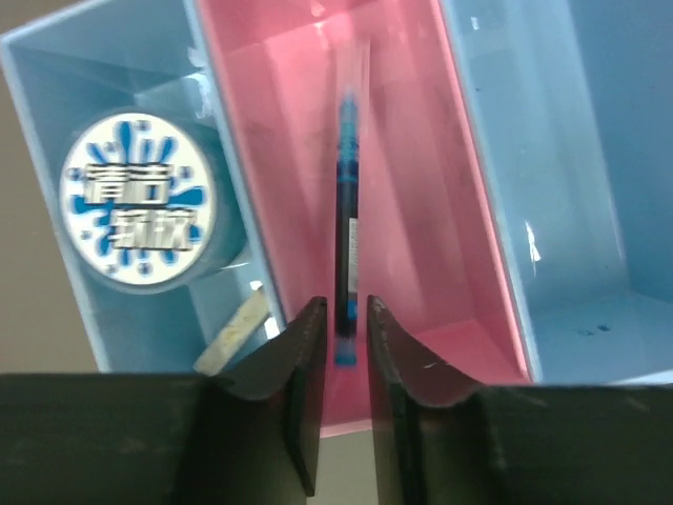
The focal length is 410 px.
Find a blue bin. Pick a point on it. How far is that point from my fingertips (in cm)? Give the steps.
Where the fingertips would meet: at (344, 306), depth ≈ 14.9 cm
Blue bin: at (122, 60), depth ≈ 17.1 cm
Ahead = object depth - fingertip depth = 17.1 - 14.9 = 2.2 cm
Right of the fingertips ≈ -9.3 cm
Down from the fingertips ≈ -10.0 cm
Straight-line distance = sqrt(ahead^2 + right^2 + down^2) = sqrt(2.2^2 + (-9.3)^2 + (-10.0)^2) = 13.8 cm
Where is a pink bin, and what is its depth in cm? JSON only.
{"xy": [428, 255], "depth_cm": 20.0}
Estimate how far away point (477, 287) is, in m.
0.18
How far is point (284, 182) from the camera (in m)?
0.17
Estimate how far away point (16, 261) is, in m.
0.23
